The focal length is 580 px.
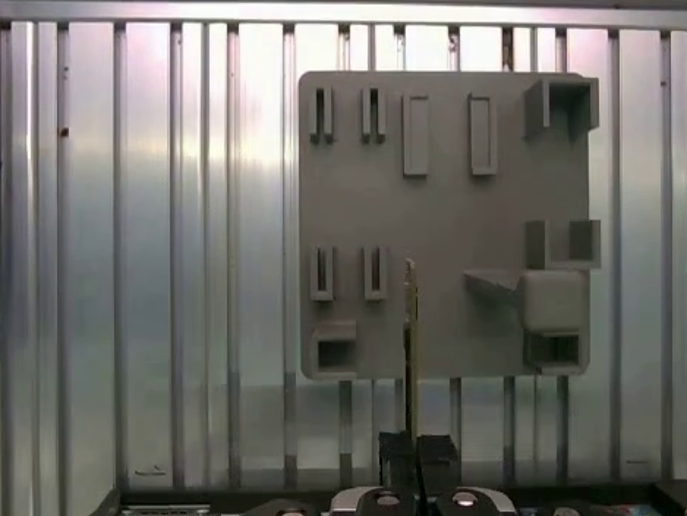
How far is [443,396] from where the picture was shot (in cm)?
42.0

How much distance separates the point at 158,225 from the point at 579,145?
1.004 feet

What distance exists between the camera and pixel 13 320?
42.2 centimetres

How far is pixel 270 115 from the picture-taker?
415mm

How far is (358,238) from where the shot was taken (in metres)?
0.410

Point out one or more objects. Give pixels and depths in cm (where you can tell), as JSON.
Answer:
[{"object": "ram", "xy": [409, 339]}, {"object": "grey holder plate", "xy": [446, 170], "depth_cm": 40.7}]

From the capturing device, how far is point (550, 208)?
0.407 meters

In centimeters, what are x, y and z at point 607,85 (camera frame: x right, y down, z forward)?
(19.5, -12.7, 41.4)

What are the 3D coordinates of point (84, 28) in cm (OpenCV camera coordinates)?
(-18.4, -16.3, 41.4)

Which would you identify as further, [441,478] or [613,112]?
[613,112]

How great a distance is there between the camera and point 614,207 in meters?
0.415

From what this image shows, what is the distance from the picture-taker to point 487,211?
1.337ft

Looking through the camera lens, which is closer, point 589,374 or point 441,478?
point 441,478

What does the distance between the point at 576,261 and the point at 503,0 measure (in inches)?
7.87

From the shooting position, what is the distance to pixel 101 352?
42.2cm

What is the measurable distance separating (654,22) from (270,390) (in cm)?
39.0

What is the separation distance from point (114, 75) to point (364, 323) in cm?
25.0
